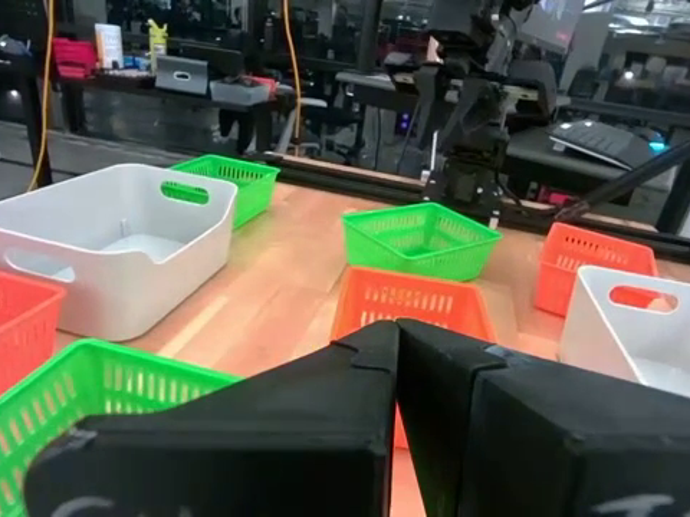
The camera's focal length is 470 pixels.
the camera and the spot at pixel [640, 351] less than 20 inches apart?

Yes

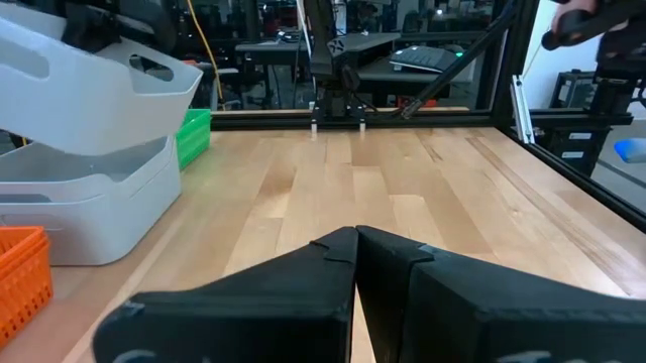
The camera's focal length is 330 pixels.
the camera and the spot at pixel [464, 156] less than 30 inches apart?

Yes

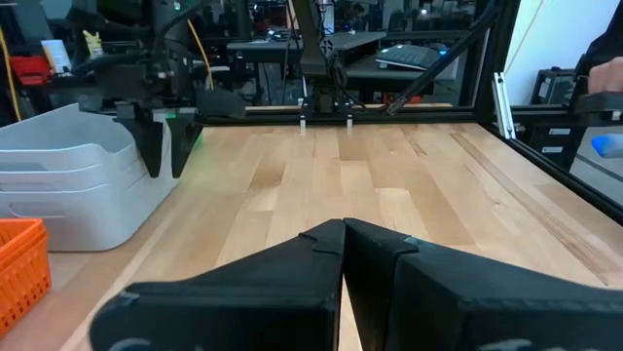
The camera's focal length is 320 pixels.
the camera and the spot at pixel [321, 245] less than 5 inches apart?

Yes

